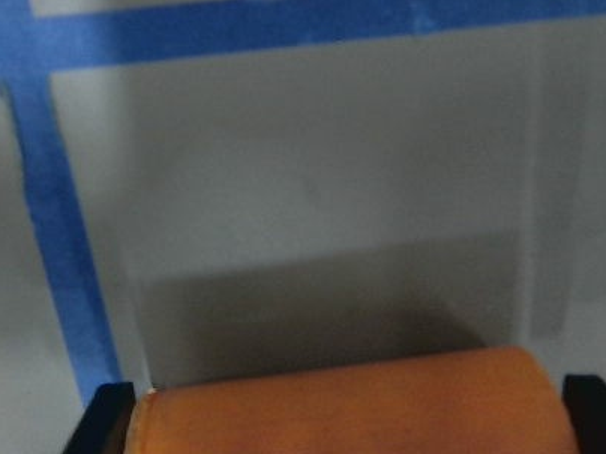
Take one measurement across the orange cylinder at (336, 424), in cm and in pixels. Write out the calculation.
Actual span: about 8.1 cm
Endpoints: (131, 424), (569, 424)
Span in pixels = 569 - 131 = 438 px
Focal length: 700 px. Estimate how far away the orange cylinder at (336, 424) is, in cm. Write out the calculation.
Distance from the camera = focal length * actual span / span in pixels = 700 * 8.1 / 438 = 12.9 cm
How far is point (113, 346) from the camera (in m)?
0.150
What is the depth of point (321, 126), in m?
0.132
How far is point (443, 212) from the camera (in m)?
0.142
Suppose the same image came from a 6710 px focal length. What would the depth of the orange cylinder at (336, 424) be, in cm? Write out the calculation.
Distance from the camera = focal length * actual span / span in pixels = 6710 * 8.1 / 438 = 124.1 cm
